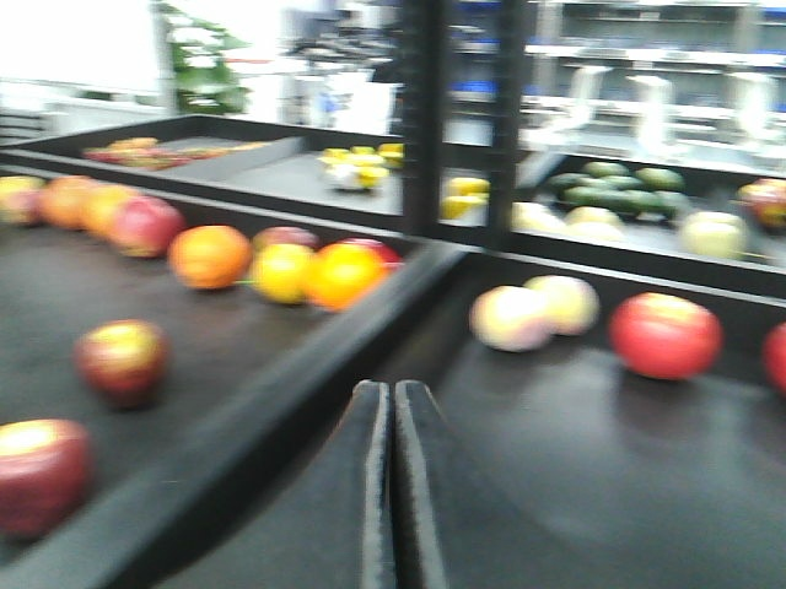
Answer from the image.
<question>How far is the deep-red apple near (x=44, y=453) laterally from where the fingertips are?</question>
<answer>Left: 24.0 centimetres.</answer>
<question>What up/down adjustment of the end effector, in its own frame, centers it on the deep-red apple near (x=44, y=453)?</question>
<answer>Down: 19.9 centimetres.</answer>
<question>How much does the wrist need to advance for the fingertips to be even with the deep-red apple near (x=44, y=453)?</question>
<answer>~25.9 centimetres.</answer>
